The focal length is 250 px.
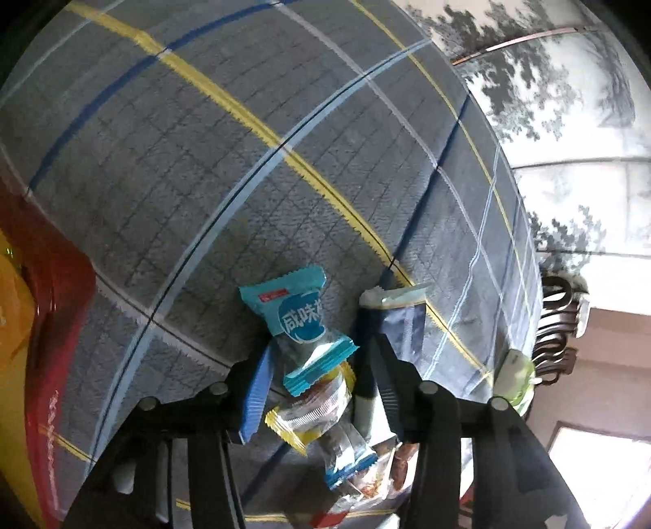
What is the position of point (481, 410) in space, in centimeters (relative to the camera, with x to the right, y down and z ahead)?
(5.5, 4.7, 6.5)

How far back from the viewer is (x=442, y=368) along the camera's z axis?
216 mm

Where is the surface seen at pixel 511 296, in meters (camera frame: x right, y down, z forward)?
(0.304, 0.032, 0.325)

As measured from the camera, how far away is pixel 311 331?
0.116 m

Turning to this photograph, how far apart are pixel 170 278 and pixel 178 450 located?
98 millimetres

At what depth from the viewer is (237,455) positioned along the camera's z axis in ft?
0.381

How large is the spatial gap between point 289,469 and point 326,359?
9.9 centimetres

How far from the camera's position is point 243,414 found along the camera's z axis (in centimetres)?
6.7

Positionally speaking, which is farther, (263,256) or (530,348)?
(530,348)

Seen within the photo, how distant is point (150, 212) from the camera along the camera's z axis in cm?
9.2

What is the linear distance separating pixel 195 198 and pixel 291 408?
0.112 metres

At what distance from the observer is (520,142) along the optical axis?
0.601m

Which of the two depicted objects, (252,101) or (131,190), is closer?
(131,190)

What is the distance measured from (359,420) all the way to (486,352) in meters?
0.223

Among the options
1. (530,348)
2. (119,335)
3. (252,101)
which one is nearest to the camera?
(119,335)

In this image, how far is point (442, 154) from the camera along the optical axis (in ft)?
0.666

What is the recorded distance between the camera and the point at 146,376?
0.092 metres
